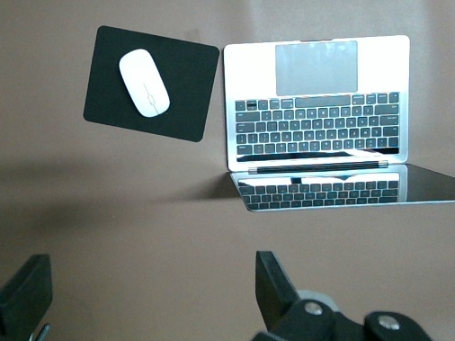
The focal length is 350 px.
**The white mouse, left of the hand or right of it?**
left

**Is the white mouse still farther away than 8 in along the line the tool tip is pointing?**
Yes.

